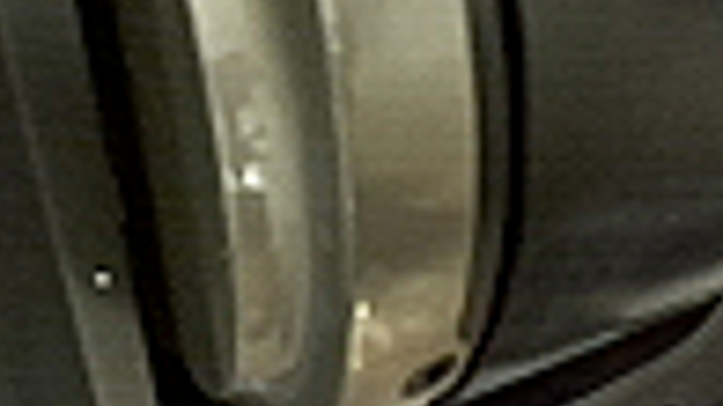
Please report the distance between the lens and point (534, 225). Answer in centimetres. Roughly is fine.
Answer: approx. 8 cm
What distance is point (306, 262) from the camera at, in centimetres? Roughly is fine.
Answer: approx. 8 cm
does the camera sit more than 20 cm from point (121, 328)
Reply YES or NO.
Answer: NO
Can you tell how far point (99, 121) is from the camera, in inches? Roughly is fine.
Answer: approx. 4 in
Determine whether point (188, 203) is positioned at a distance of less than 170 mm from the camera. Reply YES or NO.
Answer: YES
